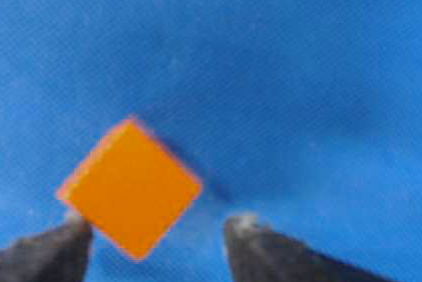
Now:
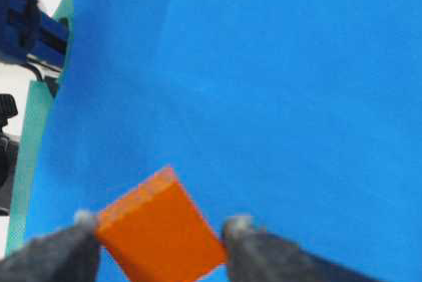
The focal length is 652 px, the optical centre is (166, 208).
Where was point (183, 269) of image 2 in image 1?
moved
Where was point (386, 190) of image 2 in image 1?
out of view
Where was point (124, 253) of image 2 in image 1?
moved
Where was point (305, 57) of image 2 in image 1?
out of view
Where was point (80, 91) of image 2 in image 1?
out of view
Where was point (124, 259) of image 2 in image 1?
moved
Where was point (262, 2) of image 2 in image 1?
out of view
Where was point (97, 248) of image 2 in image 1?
on the gripper
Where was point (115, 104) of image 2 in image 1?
out of view
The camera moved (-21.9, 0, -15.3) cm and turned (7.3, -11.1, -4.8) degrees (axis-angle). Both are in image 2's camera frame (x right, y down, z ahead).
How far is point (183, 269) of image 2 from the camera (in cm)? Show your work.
Match in image 1: it moved, so can't triangulate
Depth ≈ 14.8 cm
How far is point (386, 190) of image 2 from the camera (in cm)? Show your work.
Match in image 1: out of view, so can't triangulate
Depth ≈ 35.0 cm
